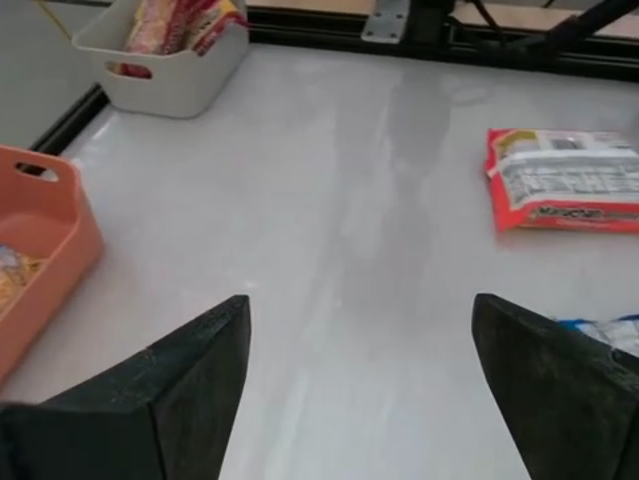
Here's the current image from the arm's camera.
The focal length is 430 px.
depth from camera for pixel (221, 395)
8.4 centimetres
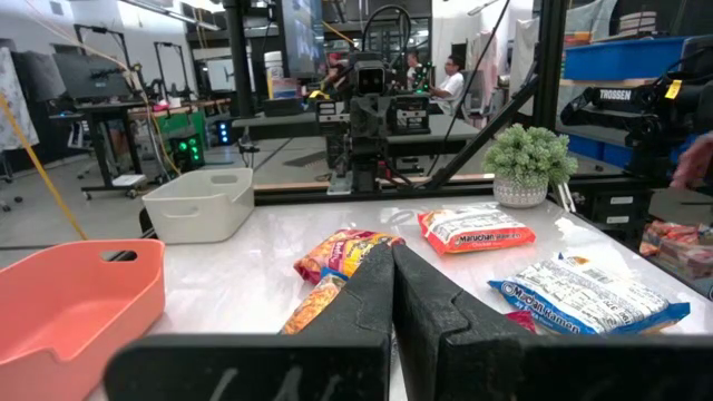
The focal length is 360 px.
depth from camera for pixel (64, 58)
329.4 centimetres
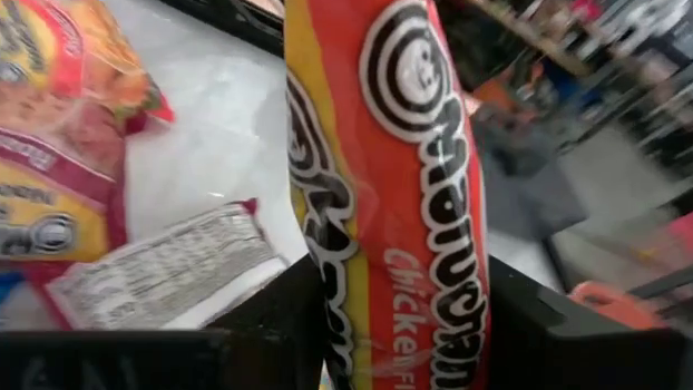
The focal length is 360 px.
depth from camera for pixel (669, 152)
391.9 centimetres
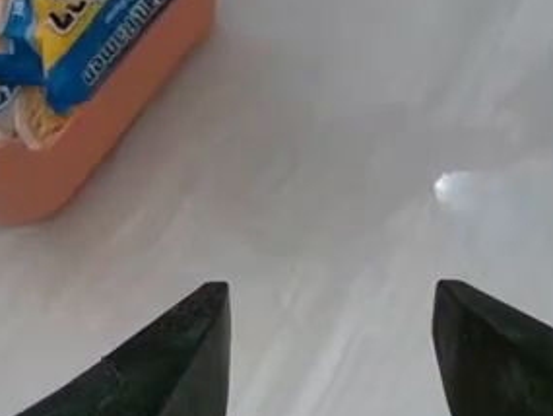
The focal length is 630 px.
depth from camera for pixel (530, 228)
28.2 centimetres
